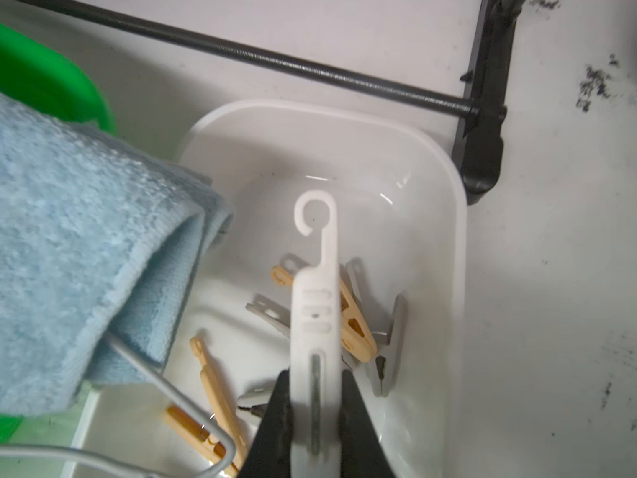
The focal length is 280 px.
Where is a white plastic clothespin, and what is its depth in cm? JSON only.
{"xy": [315, 368], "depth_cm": 8.0}
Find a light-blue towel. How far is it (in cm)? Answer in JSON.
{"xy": [64, 229], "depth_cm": 9.1}
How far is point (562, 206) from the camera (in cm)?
21.7
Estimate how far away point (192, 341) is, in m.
0.185
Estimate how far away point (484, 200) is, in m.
0.219
